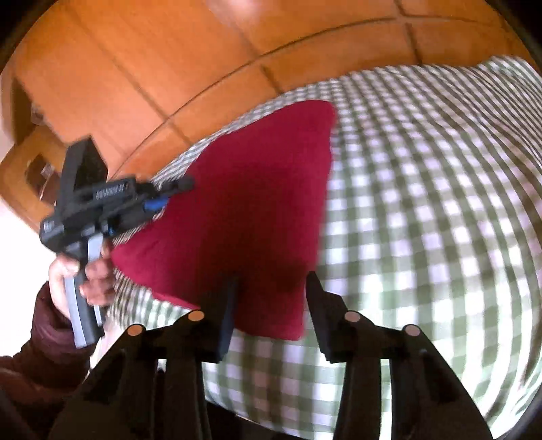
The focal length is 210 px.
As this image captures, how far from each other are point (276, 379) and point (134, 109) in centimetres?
88.5

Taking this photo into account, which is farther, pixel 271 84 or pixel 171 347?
pixel 271 84

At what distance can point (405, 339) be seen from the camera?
0.201 ft

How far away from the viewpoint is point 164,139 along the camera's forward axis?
0.701m

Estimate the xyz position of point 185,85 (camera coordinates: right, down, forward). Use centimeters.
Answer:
(-26.0, -44.5, 49.4)

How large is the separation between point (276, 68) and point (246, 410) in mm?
661

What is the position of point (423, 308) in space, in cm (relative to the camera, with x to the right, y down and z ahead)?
(11.4, 5.8, 11.7)

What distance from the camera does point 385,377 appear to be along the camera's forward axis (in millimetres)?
110

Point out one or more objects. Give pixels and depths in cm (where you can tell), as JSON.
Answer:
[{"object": "garment", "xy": [264, 190]}, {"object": "checked tablecloth", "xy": [423, 203], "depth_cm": 16.2}, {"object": "wooden cabinet", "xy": [30, 169]}]

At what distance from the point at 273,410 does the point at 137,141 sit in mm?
983

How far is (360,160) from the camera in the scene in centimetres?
23.7

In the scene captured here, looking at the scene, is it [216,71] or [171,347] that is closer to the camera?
[171,347]

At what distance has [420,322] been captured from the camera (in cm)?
11.3

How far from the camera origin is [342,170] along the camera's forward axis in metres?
0.245

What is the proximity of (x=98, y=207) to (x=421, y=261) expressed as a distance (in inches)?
11.32

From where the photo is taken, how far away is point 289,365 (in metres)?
0.156

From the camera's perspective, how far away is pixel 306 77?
43.4 centimetres
